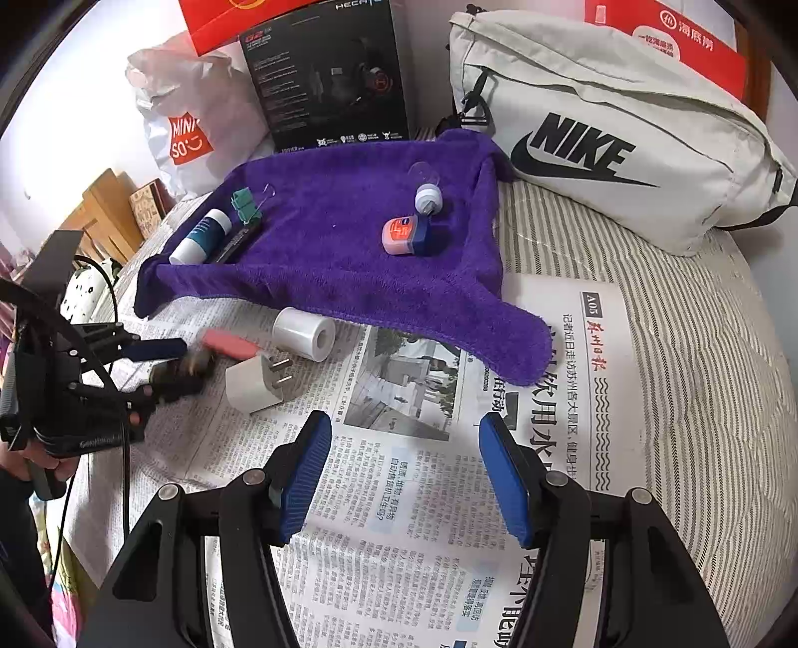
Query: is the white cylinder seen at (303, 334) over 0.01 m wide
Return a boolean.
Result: true
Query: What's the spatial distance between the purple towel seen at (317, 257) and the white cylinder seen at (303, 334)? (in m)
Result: 0.094 m
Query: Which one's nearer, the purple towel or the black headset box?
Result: the purple towel
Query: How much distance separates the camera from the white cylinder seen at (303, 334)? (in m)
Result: 0.178 m
